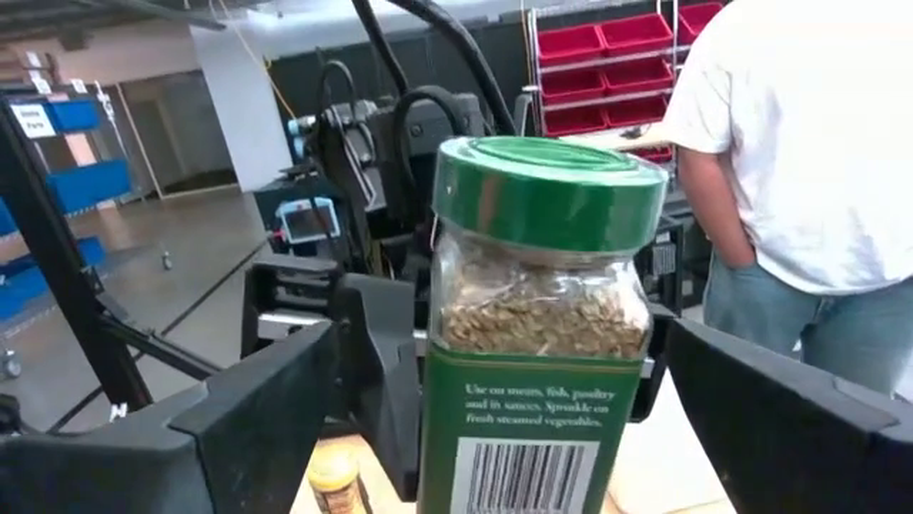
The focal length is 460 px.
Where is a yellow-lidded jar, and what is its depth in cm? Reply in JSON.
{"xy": [334, 464], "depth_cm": 44.7}
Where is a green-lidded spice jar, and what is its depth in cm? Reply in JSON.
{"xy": [549, 204], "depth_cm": 7.3}
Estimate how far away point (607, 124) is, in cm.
403.7
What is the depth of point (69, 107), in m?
3.519
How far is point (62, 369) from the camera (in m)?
2.794
